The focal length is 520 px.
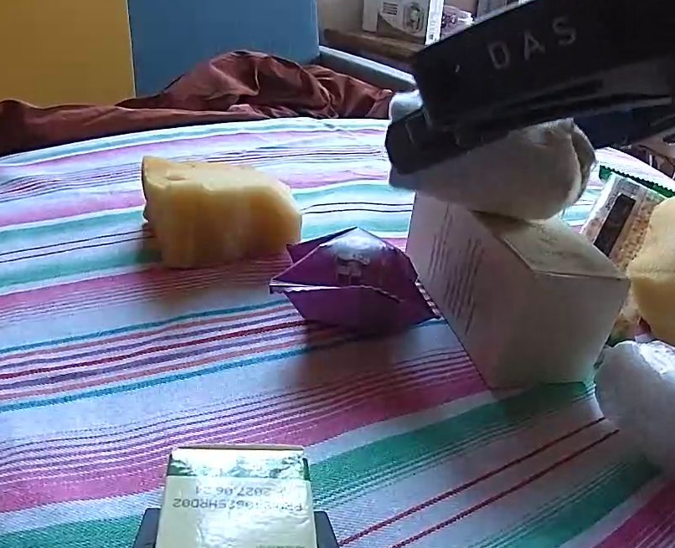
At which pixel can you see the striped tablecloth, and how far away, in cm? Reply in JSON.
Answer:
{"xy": [36, 377], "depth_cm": 14.6}

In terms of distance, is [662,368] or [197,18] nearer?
[662,368]

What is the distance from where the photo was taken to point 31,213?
250 mm

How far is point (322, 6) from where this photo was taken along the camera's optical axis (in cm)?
126.8

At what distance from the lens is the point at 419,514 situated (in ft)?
0.423

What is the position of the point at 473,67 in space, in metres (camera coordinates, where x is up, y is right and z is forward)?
(0.050, 0.033, 0.112)

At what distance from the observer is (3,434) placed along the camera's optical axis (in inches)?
4.88

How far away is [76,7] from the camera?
28.29 inches

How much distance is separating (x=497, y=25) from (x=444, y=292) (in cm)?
12.8

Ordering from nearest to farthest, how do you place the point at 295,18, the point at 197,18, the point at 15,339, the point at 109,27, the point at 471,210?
the point at 15,339
the point at 471,210
the point at 109,27
the point at 197,18
the point at 295,18

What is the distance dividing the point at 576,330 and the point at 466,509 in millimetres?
83

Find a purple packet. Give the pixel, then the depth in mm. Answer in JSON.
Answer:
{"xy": [354, 289], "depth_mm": 176}

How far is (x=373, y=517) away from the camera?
12.6 cm

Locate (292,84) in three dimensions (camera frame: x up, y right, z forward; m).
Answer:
(0.247, -0.047, 0.636)

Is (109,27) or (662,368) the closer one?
(662,368)

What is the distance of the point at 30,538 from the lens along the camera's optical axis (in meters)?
0.098

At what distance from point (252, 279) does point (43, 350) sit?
92mm

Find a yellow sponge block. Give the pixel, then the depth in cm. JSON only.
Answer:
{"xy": [216, 210], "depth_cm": 21.2}

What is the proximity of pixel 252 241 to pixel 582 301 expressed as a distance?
139mm

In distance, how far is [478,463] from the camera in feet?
0.491
